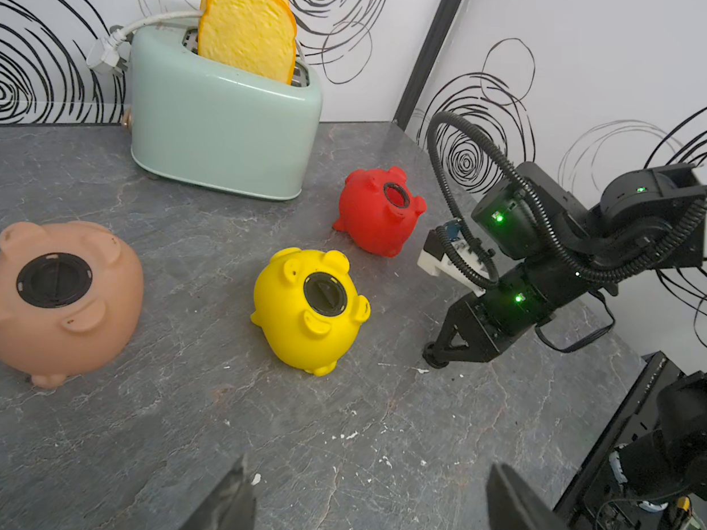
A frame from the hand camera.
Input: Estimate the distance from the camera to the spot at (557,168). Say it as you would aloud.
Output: Seven hundred thirty-three millimetres
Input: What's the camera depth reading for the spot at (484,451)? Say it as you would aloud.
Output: Four hundred eighteen millimetres
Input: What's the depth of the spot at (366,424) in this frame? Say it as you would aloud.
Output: Three hundred ninety-six millimetres
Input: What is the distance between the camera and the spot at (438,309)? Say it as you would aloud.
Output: Five hundred forty-seven millimetres
